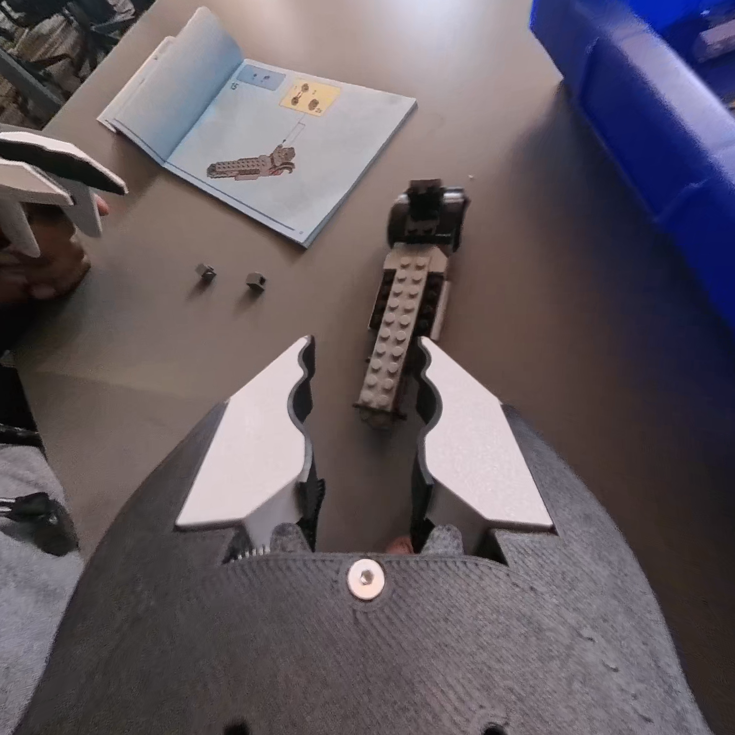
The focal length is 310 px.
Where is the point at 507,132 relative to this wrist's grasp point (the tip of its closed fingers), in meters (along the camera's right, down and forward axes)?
(0.084, -0.123, 0.028)

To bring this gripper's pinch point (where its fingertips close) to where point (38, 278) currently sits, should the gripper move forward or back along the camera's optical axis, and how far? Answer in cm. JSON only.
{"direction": "forward", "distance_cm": 9.4}

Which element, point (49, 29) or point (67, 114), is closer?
point (67, 114)

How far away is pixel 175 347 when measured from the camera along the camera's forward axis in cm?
21.7

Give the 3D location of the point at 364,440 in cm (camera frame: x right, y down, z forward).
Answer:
(-0.1, 3.7, 15.8)

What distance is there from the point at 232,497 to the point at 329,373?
11.2 cm

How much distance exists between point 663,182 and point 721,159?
0.055ft

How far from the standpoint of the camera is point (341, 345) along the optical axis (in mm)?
177

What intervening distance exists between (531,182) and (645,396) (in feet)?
0.403

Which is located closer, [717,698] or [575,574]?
[575,574]

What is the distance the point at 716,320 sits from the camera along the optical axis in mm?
126

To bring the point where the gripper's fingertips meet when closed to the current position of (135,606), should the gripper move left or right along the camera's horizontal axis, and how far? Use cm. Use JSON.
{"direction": "left", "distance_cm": 3.6}

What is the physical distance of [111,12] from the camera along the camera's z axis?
96.38 inches

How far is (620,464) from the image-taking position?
123 millimetres

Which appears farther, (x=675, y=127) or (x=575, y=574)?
(x=675, y=127)

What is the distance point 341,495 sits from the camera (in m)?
0.154

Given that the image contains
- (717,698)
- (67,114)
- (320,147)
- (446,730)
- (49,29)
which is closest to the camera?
(446,730)

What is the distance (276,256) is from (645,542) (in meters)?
0.238

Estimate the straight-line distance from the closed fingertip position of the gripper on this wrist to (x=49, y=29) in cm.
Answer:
519.2

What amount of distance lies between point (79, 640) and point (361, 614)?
42 millimetres

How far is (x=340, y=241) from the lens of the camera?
198mm

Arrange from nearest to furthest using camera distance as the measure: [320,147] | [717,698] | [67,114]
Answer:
[717,698]
[320,147]
[67,114]

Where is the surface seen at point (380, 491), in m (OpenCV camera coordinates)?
(0.006, 0.060, 0.149)

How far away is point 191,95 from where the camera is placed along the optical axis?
0.887ft

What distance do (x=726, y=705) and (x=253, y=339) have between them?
0.810 feet

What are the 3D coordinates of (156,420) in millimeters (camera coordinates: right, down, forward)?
(-140, 35, 204)

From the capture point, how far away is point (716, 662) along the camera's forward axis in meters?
0.101
